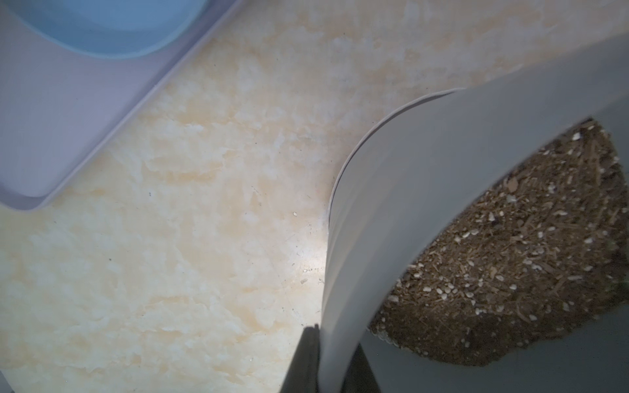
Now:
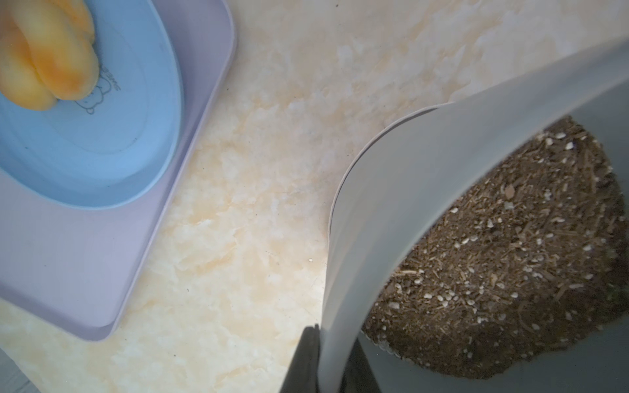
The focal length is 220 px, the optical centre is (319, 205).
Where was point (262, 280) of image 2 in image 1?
[236, 214]
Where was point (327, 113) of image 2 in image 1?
[369, 68]
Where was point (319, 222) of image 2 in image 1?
[317, 178]
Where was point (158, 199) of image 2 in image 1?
[149, 77]
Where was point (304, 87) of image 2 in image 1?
[358, 27]
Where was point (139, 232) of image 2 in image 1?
[113, 105]
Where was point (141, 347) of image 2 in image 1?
[71, 237]
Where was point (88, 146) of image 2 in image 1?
out of view
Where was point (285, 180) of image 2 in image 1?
[300, 120]
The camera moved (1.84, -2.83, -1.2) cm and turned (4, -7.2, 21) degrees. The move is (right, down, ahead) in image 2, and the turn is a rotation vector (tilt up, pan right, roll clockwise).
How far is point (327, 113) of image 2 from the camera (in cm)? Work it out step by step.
In image 1: (369, 68)
Lens distortion: small, but non-square pixels can throw off triangulation
Depth ≈ 19.5 cm
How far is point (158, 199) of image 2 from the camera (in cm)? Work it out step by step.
In image 1: (149, 77)
Lens distortion: small, but non-square pixels can throw off triangulation
Depth ≈ 22.0 cm
